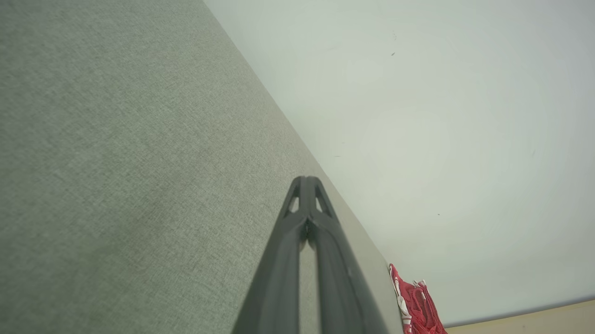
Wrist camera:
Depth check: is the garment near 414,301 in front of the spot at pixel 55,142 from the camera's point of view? No.
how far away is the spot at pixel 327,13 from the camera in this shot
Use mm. Roughly 489 mm.
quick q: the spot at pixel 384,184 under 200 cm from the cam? Yes.
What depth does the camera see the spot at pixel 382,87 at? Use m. Roughly 0.569 m.
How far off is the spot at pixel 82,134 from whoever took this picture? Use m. Roughly 0.128 m.
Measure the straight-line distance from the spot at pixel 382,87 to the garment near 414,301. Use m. Roughly 0.570 m.
